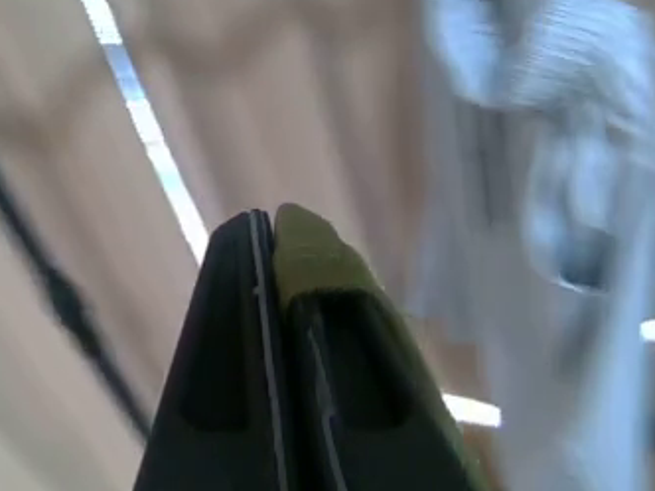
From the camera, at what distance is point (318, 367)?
3.57 inches

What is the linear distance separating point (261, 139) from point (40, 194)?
0.933 ft

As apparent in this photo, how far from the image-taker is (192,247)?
0.828m

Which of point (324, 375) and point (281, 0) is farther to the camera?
point (281, 0)

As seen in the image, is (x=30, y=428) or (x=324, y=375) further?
(x=30, y=428)

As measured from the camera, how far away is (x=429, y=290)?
103.3cm

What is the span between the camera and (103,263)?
0.854 meters

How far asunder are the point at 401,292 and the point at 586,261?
60.5 cm

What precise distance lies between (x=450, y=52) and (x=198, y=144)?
32.1 centimetres

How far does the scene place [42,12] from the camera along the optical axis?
2.000ft

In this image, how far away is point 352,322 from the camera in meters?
0.103

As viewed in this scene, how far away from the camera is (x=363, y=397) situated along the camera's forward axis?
0.293ft

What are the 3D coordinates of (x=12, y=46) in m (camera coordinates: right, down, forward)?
(-0.327, -0.210, 0.636)

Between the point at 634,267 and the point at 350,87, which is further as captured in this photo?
the point at 350,87

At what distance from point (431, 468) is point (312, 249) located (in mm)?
49

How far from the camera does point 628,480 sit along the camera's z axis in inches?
22.92

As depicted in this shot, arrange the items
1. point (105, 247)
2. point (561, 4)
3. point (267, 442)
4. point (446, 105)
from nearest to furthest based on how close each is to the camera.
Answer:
point (267, 442) → point (561, 4) → point (446, 105) → point (105, 247)

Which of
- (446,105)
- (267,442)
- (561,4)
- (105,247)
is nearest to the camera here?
(267,442)

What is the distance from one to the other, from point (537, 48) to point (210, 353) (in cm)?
35.8

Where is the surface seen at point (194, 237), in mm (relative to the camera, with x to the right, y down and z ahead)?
(-170, -11, 817)

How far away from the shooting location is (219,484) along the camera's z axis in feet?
0.243

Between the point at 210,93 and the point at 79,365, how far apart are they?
416 millimetres

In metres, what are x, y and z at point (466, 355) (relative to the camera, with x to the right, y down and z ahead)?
(0.237, 0.190, 1.149)
